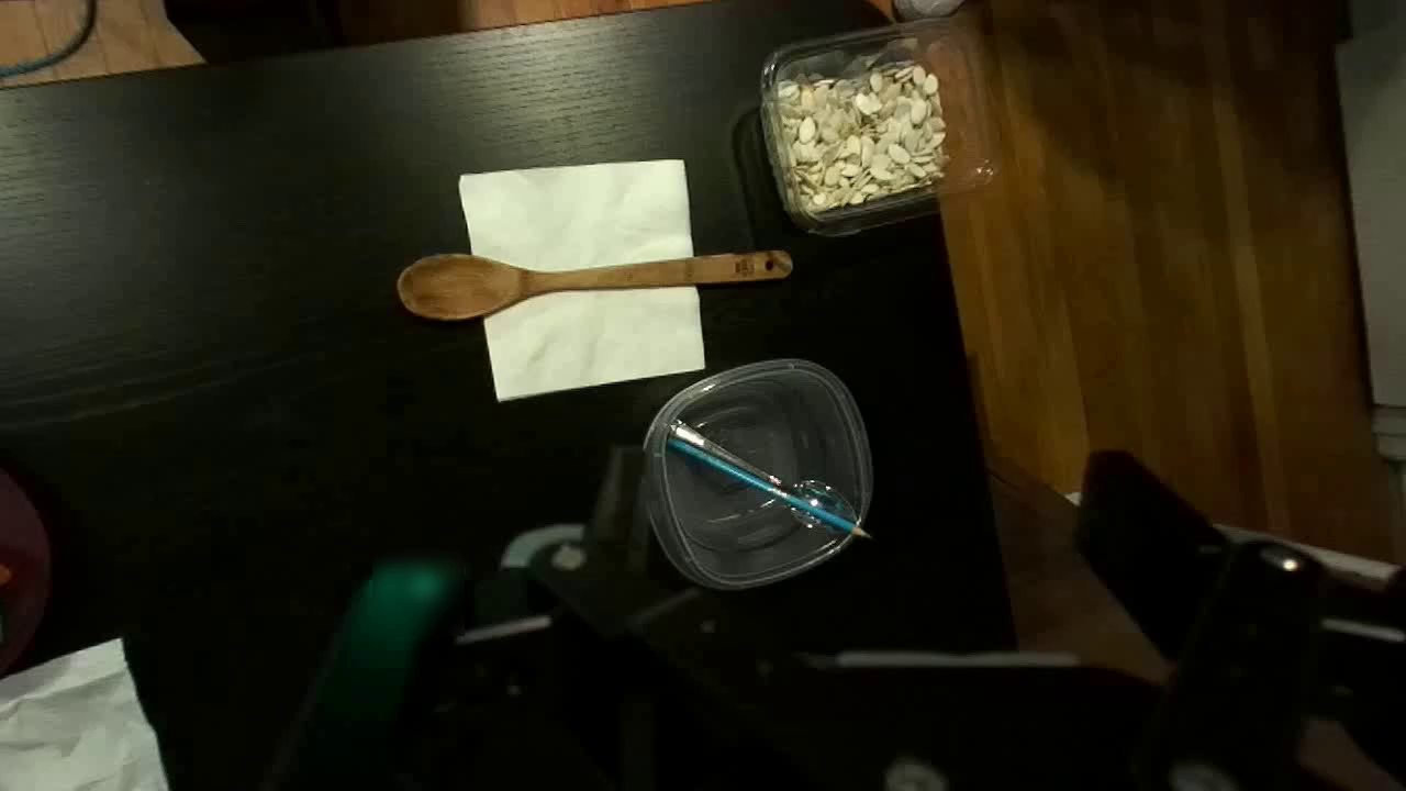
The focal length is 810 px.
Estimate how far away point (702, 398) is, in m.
0.581
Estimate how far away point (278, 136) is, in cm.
54.7
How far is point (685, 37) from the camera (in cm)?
62.5
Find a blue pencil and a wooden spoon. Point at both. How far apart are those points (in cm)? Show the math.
Blue pencil: at (756, 481), depth: about 62.9 cm
Wooden spoon: at (615, 276), depth: about 61.7 cm
Difference across the image: about 19.2 cm
Depth difference = 62.9 - 61.7 = 1.2 cm
Total distance = sqrt(difference across the image^2 + depth difference^2) = sqrt(19.2^2 + 1.2^2) = 19.2 cm
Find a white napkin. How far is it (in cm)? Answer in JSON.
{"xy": [599, 346], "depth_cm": 61.8}
